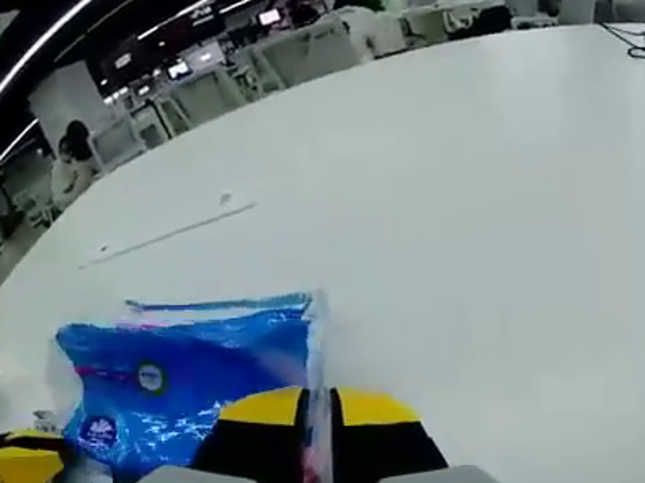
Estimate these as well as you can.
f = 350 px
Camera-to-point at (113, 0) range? About 3460mm
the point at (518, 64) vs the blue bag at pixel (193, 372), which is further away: The point at (518, 64)
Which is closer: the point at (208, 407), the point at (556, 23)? The point at (208, 407)
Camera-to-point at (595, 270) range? About 140mm
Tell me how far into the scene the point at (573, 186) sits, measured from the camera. About 192mm
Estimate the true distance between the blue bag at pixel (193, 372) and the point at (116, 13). About 6140mm
